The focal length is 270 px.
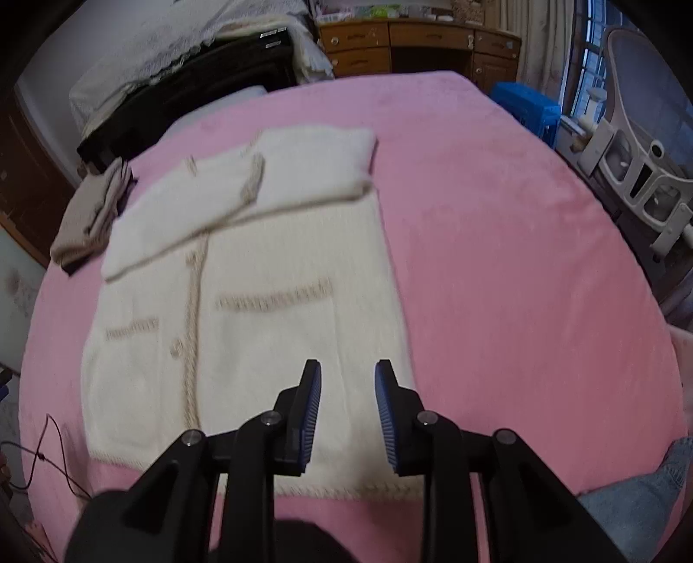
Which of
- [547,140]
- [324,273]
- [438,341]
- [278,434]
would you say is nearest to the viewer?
[278,434]

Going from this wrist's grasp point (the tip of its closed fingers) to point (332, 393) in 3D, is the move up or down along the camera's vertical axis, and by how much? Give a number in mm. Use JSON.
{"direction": "down", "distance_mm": 56}

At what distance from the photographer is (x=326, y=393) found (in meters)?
0.245

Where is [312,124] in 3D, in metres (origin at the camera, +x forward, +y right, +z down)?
(0.458, -0.071, -0.354)

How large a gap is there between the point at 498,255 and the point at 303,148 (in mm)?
358

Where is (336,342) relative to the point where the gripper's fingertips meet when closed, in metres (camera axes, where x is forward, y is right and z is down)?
(0.137, -0.012, 0.009)

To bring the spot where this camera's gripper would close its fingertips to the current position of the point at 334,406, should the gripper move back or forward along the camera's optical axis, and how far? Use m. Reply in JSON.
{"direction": "forward", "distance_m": 0.109}

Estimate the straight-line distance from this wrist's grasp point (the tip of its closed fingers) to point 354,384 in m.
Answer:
0.125

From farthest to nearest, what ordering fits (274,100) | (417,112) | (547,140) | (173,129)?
(173,129), (547,140), (274,100), (417,112)

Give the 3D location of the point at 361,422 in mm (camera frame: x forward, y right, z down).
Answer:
(228, 14, 116)

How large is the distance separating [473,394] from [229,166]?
1.722 ft

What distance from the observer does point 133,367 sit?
28.3cm

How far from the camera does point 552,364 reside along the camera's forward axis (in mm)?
218

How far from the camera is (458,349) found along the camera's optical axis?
0.246m

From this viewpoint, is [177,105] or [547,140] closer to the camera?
[547,140]

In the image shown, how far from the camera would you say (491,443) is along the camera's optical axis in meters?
0.064

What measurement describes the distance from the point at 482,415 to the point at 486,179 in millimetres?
338

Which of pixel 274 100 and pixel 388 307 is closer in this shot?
pixel 388 307

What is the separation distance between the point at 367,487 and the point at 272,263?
0.274 m

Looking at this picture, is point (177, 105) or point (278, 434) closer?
point (278, 434)

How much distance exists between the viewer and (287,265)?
1.032 ft

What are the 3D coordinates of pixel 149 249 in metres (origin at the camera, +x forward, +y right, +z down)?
(0.380, -0.362, -0.087)

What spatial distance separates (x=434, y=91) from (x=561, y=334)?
65.8cm

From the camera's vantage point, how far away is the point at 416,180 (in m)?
0.356

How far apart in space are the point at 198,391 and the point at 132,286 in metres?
0.259

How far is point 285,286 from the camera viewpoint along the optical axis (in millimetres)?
302

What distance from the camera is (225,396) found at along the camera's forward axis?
0.252m
